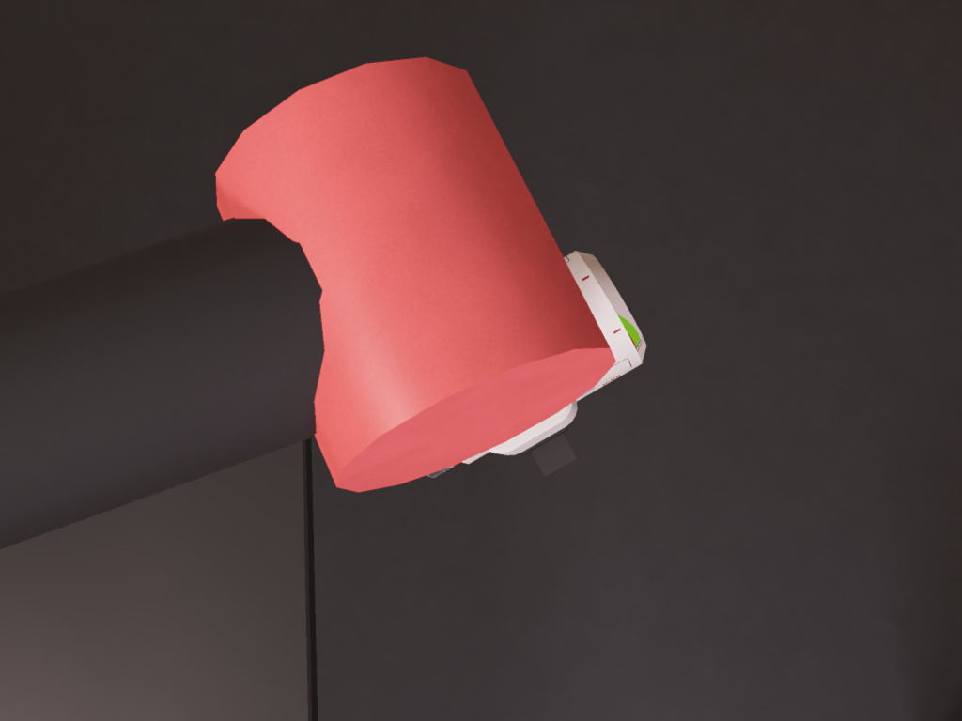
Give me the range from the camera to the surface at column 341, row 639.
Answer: about 140.9 centimetres
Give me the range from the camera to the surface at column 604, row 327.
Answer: about 49.1 centimetres
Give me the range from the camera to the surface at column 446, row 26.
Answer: about 167.8 centimetres
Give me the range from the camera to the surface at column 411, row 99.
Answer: about 27.8 centimetres
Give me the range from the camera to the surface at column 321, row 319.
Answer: about 26.7 centimetres
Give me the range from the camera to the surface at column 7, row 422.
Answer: about 25.3 centimetres
